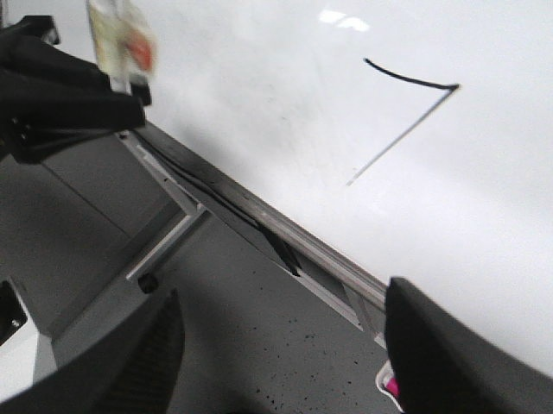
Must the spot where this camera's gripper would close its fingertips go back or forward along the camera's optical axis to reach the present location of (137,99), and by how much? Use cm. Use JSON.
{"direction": "forward", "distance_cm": 11.8}

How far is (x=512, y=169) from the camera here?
226 millimetres

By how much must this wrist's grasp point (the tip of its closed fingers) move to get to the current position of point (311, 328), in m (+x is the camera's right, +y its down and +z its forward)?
(0.087, 0.334, 1.072)

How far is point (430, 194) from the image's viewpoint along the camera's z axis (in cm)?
26.1

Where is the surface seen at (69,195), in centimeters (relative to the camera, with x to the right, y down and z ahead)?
(-57.5, -0.7, 116.5)

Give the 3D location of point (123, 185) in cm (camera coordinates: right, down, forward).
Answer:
(-46.4, -3.6, 125.7)

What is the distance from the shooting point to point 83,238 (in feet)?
4.174

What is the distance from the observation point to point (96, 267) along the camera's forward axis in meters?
1.367

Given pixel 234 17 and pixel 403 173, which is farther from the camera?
pixel 234 17

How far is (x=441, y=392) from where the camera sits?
0.255ft

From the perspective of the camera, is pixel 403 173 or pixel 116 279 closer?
pixel 403 173

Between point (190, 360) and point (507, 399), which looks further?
point (190, 360)

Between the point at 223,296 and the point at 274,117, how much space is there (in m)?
1.070

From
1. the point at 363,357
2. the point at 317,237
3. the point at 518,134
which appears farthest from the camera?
the point at 363,357

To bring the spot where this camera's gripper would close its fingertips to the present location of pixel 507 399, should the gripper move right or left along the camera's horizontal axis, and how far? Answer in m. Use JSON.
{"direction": "right", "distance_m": 0.032}

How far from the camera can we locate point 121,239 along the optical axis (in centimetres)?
136.9

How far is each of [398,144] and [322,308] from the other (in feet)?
3.297

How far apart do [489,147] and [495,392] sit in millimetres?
195

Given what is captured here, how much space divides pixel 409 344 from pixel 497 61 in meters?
0.182

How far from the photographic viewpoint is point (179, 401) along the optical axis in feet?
3.915

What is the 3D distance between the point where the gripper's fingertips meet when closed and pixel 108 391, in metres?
0.055

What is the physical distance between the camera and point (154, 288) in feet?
4.606

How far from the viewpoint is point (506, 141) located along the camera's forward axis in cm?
22.5

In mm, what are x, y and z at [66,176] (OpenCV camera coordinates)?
(-566, -57, 1127)

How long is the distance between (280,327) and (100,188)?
650 mm

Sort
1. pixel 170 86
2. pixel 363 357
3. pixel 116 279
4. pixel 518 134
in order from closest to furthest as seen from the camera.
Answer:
pixel 518 134
pixel 170 86
pixel 363 357
pixel 116 279

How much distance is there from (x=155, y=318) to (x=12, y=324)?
0.518 metres
